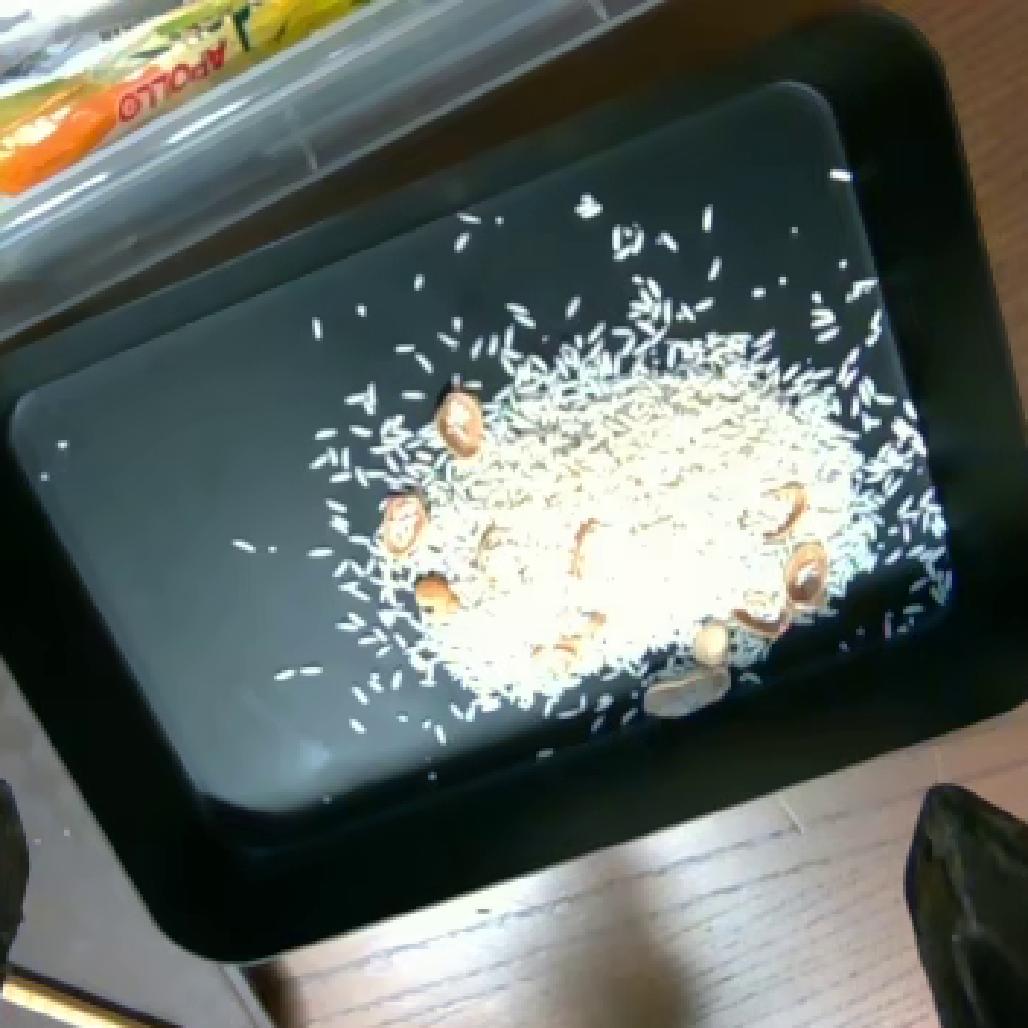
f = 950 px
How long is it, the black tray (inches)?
10.7 inches

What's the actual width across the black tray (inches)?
7.6 inches

